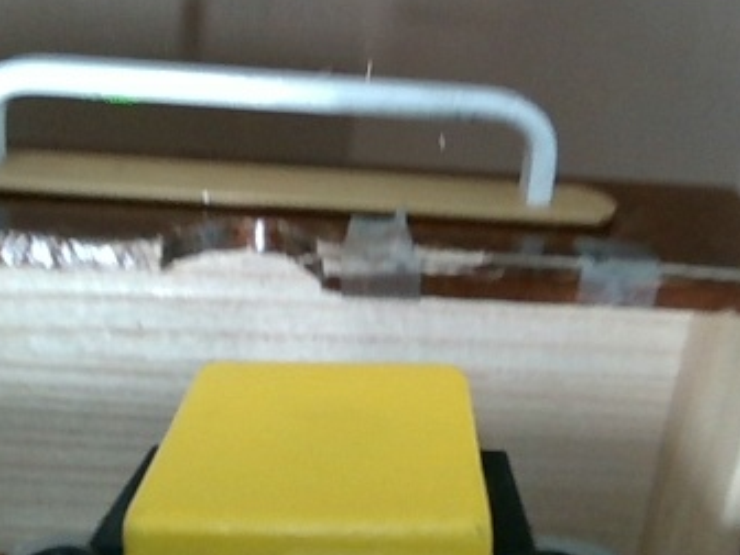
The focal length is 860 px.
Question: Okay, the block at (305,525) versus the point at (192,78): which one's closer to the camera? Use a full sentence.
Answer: In this photo, of the block at (305,525) and the point at (192,78), the one closer to the camera is the block at (305,525).

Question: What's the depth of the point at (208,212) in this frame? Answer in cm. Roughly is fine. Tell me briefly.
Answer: The point at (208,212) is at a depth of 23 cm.

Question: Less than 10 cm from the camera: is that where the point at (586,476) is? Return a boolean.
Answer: False

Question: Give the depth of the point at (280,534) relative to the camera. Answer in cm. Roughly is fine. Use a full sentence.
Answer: Relative to the camera, the point at (280,534) sits at a depth of 12 cm.

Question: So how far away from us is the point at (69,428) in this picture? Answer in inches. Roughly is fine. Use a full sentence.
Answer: Seen from the camera, the point at (69,428) lies at a depth of 12 in.

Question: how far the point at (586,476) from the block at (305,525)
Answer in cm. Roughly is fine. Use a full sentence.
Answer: The distance separating the point at (586,476) and the block at (305,525) is roughly 23 cm.

